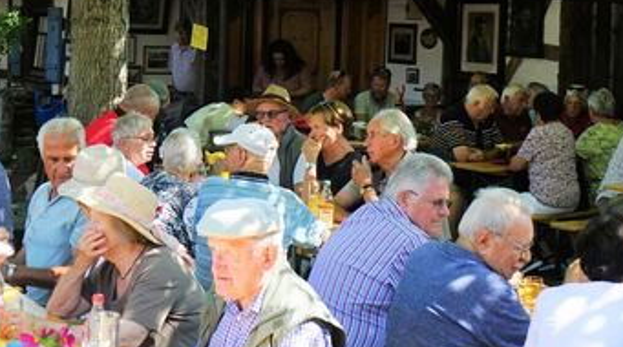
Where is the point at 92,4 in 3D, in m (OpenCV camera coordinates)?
(-1.37, -1.06, 8.13)

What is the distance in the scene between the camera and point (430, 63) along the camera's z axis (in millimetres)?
14941

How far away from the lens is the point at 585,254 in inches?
173

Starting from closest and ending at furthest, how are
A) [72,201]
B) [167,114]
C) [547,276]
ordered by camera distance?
1. [72,201]
2. [547,276]
3. [167,114]

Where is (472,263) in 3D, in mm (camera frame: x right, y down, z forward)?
(535, 301, 4432)

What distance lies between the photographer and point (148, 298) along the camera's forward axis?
4764mm

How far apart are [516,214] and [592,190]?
268 inches

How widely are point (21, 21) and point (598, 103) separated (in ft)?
29.2

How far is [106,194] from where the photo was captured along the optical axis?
4.89 meters

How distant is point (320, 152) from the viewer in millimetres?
8769

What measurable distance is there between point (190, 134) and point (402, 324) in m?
2.85

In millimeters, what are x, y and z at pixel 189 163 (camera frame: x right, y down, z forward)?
(-647, -53, 6911)

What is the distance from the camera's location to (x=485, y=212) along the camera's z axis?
4.49 meters

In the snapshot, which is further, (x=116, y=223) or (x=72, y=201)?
(x=72, y=201)

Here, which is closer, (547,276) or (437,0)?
(547,276)

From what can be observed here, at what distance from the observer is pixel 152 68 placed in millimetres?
16979

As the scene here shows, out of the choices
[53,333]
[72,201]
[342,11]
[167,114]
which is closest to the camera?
[53,333]

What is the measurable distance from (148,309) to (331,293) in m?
0.85

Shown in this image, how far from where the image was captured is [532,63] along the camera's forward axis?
13487 millimetres

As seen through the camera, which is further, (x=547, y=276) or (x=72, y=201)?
(x=547, y=276)

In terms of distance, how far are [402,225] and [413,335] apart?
80cm

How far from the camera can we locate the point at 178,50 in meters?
15.1

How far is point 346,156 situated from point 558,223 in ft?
7.59
